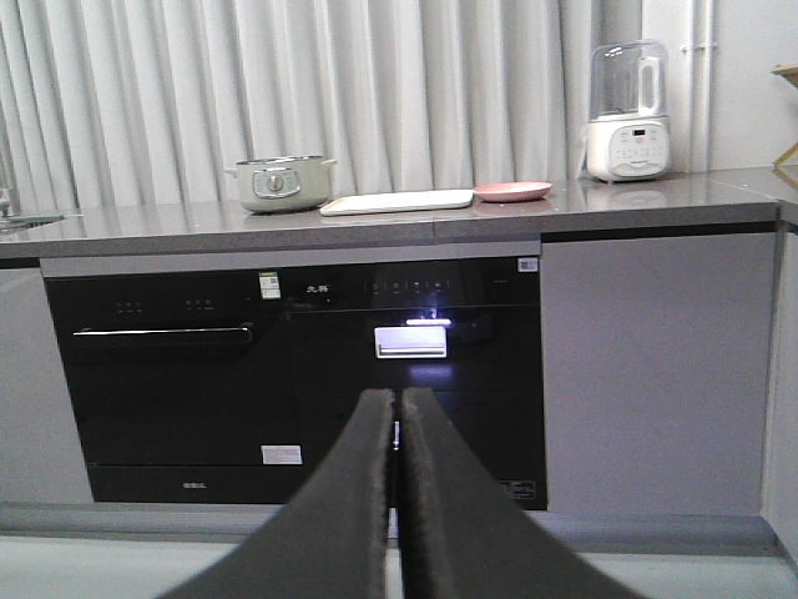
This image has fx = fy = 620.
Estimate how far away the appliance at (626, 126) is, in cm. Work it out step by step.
Physical span ≈ 36.4 cm
Opposite edges: (624, 43), (628, 179)
Span in pixels = √((628 - 624)² + (179 - 43)²) = 136 px
Depth = focal length · physical span / span in pixels = 620 · 36.4 / 136 = 165.9 cm
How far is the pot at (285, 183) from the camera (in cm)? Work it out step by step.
Physical span ≈ 23.8 cm
Opposite edges: (240, 188), (329, 180)
Span in pixels = √((329 - 240)² + (188 - 180)²) = 89 px
Depth = focal length · physical span / span in pixels = 620 · 23.8 / 89 = 165.8 cm
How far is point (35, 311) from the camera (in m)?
1.546
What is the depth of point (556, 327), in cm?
137.7
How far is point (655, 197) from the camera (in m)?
1.411
